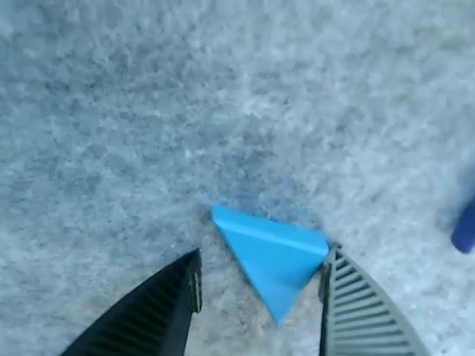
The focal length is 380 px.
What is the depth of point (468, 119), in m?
0.096
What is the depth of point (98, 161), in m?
0.097
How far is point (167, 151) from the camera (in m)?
0.097
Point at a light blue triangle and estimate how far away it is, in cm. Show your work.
Location: (272, 256)
Edges: (242, 267), (303, 228)
Span in pixels = sqrt((303 - 242)^2 + (267 - 228)^2) = 72 px
Physical span: about 2.1 cm
Distance from the camera = focal length * physical span / span in pixels = 380 * 2.1 / 72 = 11.1 cm
